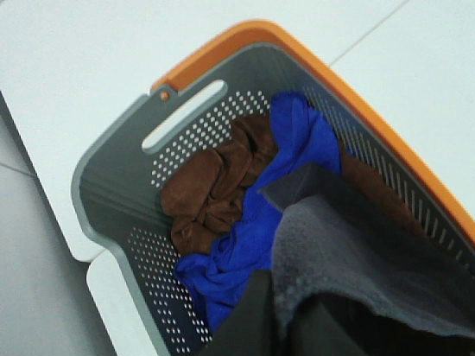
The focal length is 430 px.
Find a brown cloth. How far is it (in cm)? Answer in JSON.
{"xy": [202, 196], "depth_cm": 51.4}
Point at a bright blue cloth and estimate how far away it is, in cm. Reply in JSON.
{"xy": [216, 278], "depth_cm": 48.0}
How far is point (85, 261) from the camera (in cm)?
62.0
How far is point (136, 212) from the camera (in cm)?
50.1
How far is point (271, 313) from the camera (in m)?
0.095
